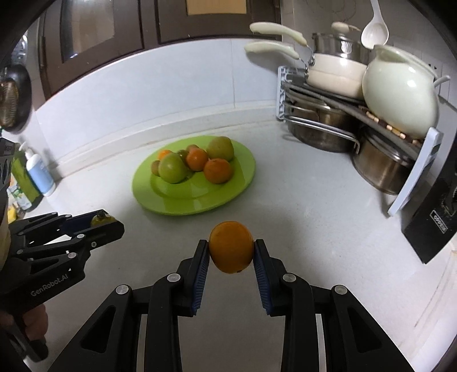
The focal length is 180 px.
The small orange at pixel x=230, y=239 is approximately 2.8 cm in width.
In this photo, of the lime green plate and the small orange at pixel x=230, y=239, the more distant one is the lime green plate.
